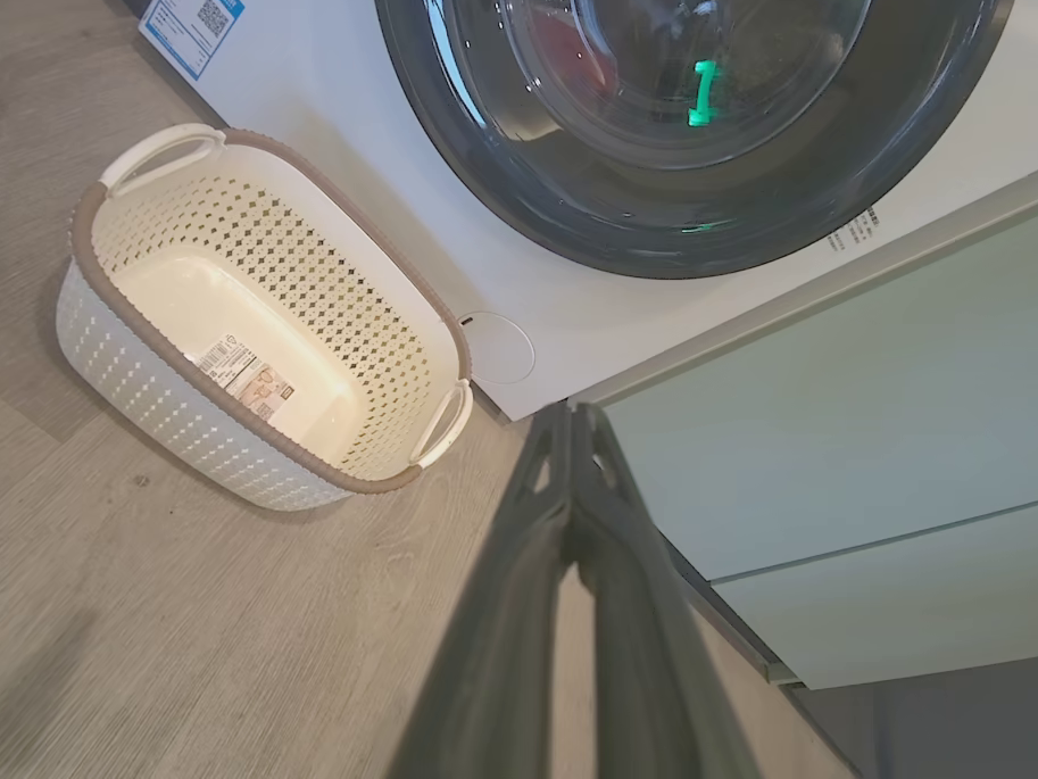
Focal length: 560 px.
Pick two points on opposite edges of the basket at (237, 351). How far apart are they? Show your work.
Actual size ~ 25.7 cm
Edge pixels: (155, 439), (362, 218)
Size in pixels = sqrt((362 - 155)**2 + (439 - 218)**2) = 303 px
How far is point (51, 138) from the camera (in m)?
0.490
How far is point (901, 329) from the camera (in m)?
0.591
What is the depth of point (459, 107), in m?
0.509
